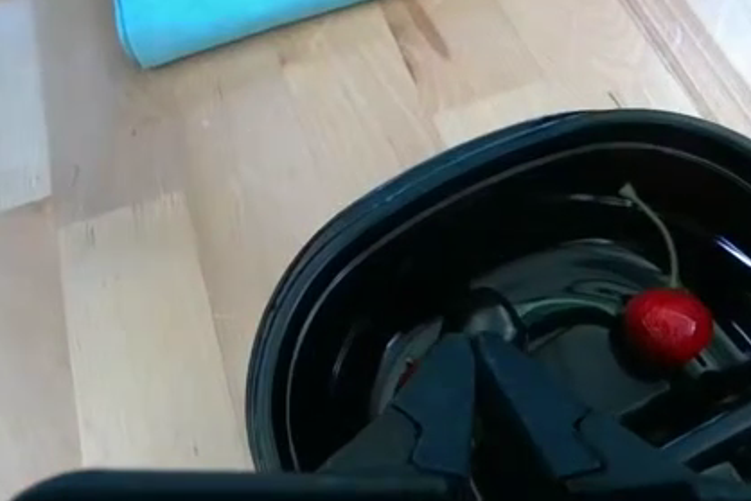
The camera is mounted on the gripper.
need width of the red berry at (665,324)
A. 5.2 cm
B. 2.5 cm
B. 2.5 cm
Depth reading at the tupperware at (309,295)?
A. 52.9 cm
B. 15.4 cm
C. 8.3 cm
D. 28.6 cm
B. 15.4 cm
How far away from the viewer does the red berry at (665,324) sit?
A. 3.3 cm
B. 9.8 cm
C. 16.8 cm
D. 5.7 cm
C. 16.8 cm
